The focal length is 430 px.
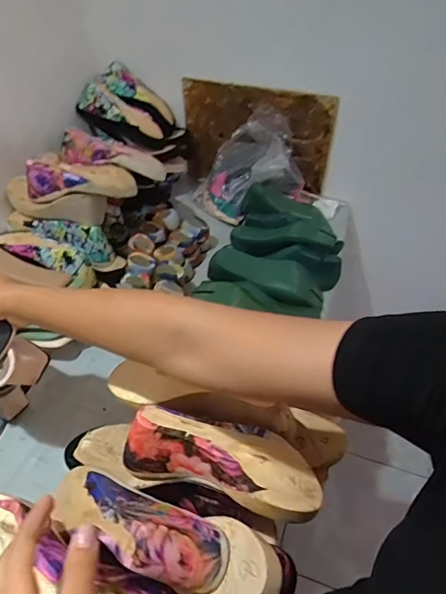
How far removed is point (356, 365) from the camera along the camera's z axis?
262mm

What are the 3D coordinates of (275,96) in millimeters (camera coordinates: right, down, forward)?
(128, -485, 1042)

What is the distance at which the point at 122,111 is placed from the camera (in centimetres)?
101.8

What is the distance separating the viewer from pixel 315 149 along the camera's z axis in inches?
42.23

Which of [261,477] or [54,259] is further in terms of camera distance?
[54,259]

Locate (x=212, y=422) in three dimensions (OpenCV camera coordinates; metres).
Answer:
(-0.011, 0.138, 0.467)

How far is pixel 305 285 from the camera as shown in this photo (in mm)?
822

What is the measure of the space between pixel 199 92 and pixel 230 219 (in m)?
0.323

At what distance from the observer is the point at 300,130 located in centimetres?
104.2

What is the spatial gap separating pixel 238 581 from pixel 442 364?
279mm

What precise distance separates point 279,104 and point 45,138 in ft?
1.894

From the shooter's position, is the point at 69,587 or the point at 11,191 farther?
the point at 11,191

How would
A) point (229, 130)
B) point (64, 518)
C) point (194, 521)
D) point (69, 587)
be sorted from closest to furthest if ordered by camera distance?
point (69, 587)
point (194, 521)
point (64, 518)
point (229, 130)

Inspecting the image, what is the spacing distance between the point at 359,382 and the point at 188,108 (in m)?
1.015

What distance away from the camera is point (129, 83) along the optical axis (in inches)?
42.31

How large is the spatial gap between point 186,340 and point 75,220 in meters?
0.635

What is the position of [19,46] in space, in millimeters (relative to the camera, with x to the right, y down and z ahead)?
(-481, -592, 1033)

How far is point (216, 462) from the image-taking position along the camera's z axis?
43.9 cm

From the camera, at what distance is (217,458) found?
0.439 m

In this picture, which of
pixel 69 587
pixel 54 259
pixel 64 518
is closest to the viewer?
pixel 69 587

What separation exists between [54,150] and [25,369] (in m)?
0.731

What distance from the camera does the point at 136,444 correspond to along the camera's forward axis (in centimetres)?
47.1

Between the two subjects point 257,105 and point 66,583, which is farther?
point 257,105
